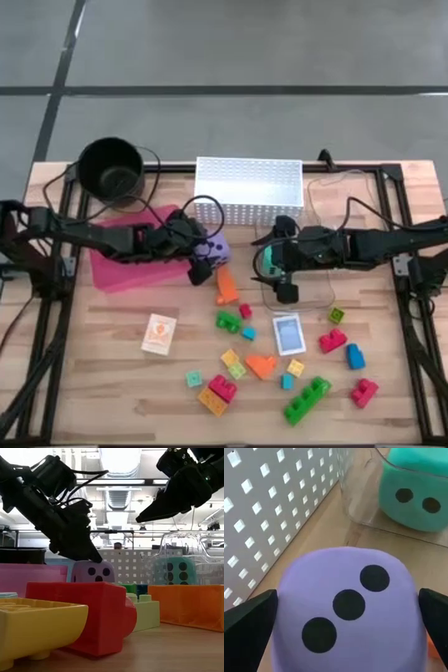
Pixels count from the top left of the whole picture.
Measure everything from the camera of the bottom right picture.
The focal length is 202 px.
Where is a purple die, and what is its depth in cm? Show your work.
Location: (347, 610)
Opposite edges: (277, 609), (419, 609)
Apparent span = 419 - 277 = 142 px
True span ~ 7.0 cm
Distance = focal length * true span / apparent span = 202 * 7.0 / 142 = 10.0 cm
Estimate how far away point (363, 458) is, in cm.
17.6
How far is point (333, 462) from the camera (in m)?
0.24
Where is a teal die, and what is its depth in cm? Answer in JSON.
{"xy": [434, 485], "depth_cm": 17.0}
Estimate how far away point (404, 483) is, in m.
0.18
